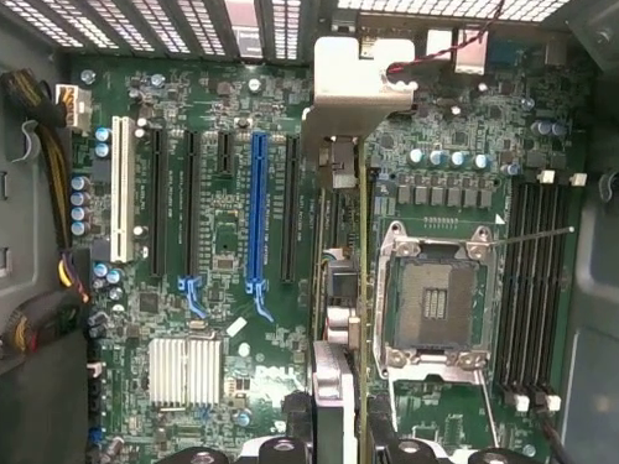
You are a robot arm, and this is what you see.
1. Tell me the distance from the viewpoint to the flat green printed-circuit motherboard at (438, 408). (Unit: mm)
Around 316mm
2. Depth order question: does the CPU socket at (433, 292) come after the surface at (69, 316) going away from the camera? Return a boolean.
True
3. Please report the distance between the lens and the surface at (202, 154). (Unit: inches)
Around 11.9in
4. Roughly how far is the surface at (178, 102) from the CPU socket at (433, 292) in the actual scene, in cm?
Around 19.8cm
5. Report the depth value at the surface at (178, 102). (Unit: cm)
Around 30.0cm
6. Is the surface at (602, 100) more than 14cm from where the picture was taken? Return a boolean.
True
